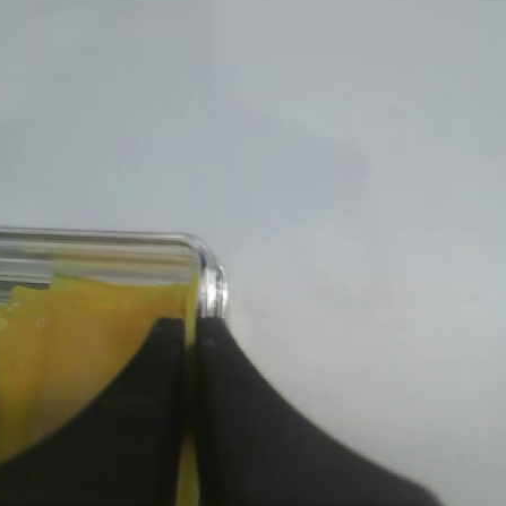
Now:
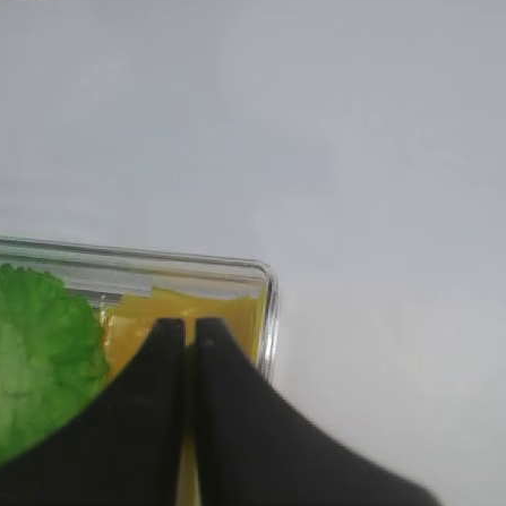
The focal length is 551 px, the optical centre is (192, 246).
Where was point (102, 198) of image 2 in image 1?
out of view
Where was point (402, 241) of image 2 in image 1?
[395, 185]
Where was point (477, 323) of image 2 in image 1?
[501, 292]
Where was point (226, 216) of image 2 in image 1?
[157, 167]
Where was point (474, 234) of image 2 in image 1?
[494, 169]
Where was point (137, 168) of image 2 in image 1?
[35, 108]
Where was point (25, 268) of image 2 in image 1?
out of view
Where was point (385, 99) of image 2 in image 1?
out of view
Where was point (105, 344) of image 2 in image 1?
out of view
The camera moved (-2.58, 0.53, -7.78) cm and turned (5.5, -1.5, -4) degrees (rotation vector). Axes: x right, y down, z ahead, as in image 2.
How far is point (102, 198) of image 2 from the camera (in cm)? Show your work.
Match in image 1: out of view, so can't triangulate
Depth by eye ≈ 32.5 cm
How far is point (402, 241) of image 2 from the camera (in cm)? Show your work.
Match in image 1: (395, 185)
Lens distortion: small
Corrected for the turn = (395, 185) rotated by (-5.5, 1.5, 4) degrees = (412, 253)
Shift in y = 253 − 241 = 12 px
Pixels from centre = 253 − 246 = 7 px
Depth = (focal length × move down − pixels from centre × move ahead) ÷ shift = (551 × 0.53 − 7 × (-7.78)) ÷ 12 = (292.03 − (-54.46)) ÷ 12 = 346.49 ÷ 12 = 28.9 cm
